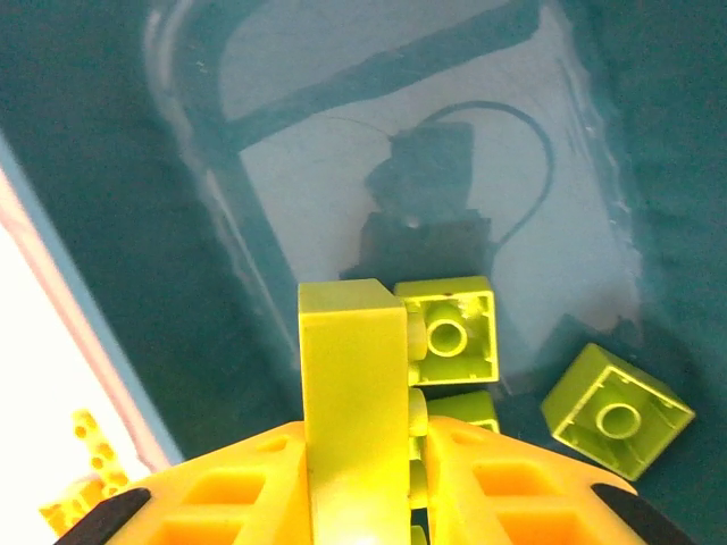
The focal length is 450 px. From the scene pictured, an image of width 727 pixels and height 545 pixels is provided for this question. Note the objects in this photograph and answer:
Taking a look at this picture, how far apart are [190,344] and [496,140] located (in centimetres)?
12.1

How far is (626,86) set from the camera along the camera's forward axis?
0.13m

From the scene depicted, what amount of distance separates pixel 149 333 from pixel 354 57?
11.0 centimetres

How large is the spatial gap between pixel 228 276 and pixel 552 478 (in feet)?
0.44

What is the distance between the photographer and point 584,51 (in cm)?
13.6

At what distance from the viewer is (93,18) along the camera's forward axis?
0.438 ft

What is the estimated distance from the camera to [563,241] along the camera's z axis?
0.506ft

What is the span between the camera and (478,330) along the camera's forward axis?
151 millimetres

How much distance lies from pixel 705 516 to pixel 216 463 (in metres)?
0.14

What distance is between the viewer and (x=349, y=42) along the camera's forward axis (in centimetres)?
14.8

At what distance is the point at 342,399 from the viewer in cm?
7.8

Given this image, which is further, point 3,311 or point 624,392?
point 3,311

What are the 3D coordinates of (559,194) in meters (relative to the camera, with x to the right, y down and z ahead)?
(0.066, -0.027, 0.151)

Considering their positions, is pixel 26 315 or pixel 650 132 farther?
pixel 26 315

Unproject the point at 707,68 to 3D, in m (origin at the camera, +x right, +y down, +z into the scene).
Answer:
(0.076, -0.045, 0.097)

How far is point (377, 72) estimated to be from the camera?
0.15 meters

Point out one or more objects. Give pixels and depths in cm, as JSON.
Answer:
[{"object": "teal tray", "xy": [342, 136], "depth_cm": 15.6}]

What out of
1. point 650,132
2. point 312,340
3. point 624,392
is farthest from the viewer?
point 624,392
